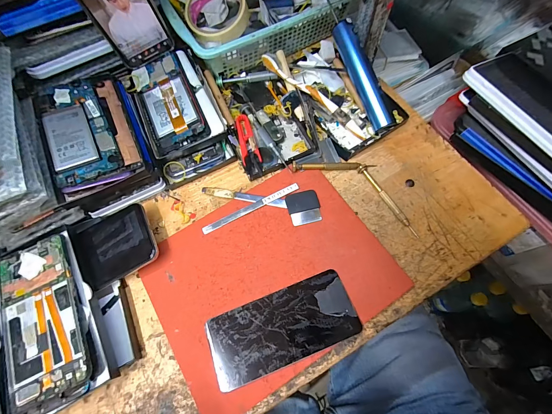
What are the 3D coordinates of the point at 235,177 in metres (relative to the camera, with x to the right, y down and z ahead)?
(-0.054, -0.039, 0.377)

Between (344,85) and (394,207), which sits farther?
(344,85)

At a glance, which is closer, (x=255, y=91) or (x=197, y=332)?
(x=197, y=332)

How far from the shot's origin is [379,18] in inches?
13.75

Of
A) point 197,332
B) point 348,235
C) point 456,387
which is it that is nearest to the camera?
point 197,332

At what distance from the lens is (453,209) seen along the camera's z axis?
1.127ft

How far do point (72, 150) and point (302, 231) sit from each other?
27.5cm

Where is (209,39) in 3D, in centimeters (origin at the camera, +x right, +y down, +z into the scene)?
(-9.7, -24.4, 40.9)

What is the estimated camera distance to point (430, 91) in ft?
1.691

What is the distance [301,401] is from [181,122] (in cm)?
44.8

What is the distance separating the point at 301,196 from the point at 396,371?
30.4cm

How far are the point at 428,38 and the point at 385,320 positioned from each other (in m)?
0.604

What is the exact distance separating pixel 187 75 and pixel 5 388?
40.1 cm

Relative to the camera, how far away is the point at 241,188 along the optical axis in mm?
370

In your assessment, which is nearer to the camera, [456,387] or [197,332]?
[197,332]

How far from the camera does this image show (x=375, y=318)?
30.2 centimetres

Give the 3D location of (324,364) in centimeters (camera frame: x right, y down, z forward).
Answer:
(4.9, 16.1, 28.8)

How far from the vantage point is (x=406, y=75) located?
1.797 ft

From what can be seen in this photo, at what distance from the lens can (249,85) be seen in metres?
0.418

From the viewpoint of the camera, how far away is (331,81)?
1.350 feet

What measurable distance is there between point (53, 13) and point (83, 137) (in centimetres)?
14.2

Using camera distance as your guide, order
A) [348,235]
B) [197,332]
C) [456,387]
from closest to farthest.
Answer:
[197,332] < [348,235] < [456,387]

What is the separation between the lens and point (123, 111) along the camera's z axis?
352 mm
